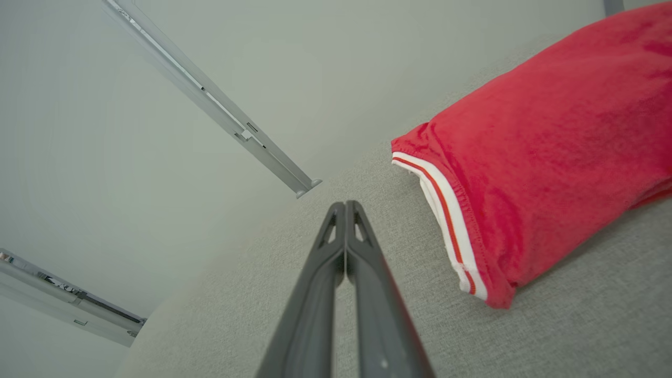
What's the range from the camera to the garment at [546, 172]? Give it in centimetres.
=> 15.9 centimetres
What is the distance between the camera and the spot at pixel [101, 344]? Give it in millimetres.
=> 846 millimetres
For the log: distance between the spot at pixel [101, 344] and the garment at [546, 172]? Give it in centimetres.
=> 129.2 centimetres
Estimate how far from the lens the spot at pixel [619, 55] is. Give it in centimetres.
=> 16.1 centimetres
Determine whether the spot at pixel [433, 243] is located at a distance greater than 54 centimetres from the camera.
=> no
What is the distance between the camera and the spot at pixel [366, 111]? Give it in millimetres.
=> 742 millimetres
